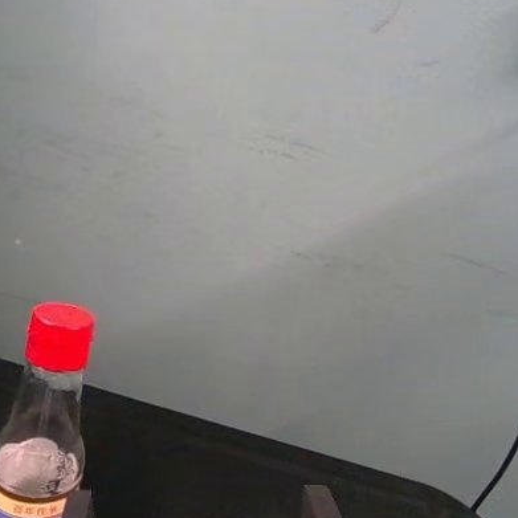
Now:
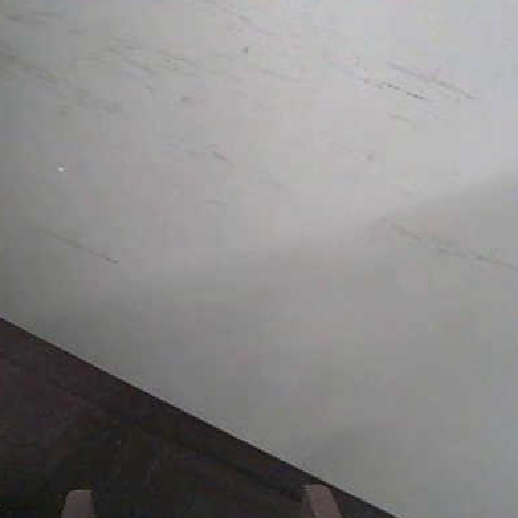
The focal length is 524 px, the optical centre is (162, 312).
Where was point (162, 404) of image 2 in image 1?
[143, 404]
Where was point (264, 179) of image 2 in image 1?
[187, 229]
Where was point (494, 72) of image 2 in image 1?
[338, 134]
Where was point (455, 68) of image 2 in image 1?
[311, 133]
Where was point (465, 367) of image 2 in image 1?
[364, 353]
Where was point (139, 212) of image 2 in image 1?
[89, 268]
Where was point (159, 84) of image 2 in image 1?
[93, 165]
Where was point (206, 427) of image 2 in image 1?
[178, 415]
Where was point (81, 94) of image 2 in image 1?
[29, 180]
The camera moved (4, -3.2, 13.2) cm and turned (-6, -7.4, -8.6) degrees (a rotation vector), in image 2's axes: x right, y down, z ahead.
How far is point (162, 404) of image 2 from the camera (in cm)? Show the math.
In image 1: (143, 404)
Lens distortion: small
Corrected for the turn = (143, 404) rotated by (6, 7.4, 8.6) degrees = (201, 350)
Parallax in y = 350 - 404 = -54 px
Pixels from centre = 350 - 312 = 38 px
Depth = (focal length * move down - pixels from centre * move ahead) / parallax = (524 * (-3.2) - 38 * 13.2) / (-54) = (-1676.8 - 501.6) / (-54) = -2178.4 / (-54) = 40.3 cm
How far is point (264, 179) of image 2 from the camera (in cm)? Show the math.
In image 1: (187, 229)
Lens distortion: small
Corrected for the turn = (187, 229) rotated by (6, 7.4, 8.6) degrees = (274, 180)
Parallax in x = 274 - 264 = 10 px
Pixels from centre = 274 - 162 = 112 px
Depth = (focal length * move right - pixels from centre * move ahead) / parallax = (524 * 4 - 112 * 13.2) / 10 = (2096 - 1478.4) / 10 = 617.6 / 10 = 61.8 cm
